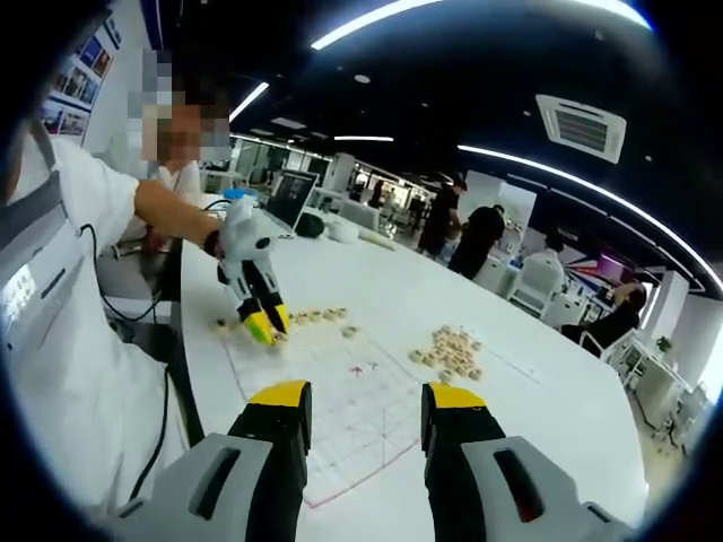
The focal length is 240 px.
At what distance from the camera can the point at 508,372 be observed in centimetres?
43.3

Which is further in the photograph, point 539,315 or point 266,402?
point 539,315

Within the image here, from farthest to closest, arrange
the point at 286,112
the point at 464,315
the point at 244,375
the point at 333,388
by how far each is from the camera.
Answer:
the point at 286,112
the point at 464,315
the point at 333,388
the point at 244,375

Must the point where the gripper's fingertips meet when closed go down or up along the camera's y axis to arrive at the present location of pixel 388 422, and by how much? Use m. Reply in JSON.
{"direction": "down", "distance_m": 0.133}

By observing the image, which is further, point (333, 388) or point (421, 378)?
point (421, 378)

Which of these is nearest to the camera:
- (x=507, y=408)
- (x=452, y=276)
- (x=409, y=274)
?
(x=507, y=408)

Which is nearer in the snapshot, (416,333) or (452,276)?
(416,333)

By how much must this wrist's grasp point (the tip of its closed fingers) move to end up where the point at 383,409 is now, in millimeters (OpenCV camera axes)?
(12, 124, 151)

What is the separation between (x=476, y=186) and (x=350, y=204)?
3.943 meters

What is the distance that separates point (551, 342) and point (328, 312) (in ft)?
2.656

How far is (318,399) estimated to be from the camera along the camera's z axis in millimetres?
265

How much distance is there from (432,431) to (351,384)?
25.7 centimetres

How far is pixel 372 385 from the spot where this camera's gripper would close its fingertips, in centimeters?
21.7

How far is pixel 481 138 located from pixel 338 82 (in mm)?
2466

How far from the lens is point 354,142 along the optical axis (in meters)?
4.966

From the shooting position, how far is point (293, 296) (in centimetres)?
48.7

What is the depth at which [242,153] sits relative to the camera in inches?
176.63

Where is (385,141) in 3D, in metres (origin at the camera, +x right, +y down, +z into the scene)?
(0.446, -2.965, 4.778)

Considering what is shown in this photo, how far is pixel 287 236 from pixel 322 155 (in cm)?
510.6

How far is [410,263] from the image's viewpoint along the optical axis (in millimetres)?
1067

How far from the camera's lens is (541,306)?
80.71 inches

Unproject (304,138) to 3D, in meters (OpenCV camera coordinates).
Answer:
(-1.474, -3.249, 4.942)

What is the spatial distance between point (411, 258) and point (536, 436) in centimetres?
100.5

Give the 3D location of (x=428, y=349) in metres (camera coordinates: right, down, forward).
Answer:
(0.126, 0.152, 0.450)

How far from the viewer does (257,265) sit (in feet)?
1.087

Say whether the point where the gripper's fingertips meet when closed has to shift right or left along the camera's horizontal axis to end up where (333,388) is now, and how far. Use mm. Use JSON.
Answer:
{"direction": "left", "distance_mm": 54}

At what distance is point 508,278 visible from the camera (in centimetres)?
286.4
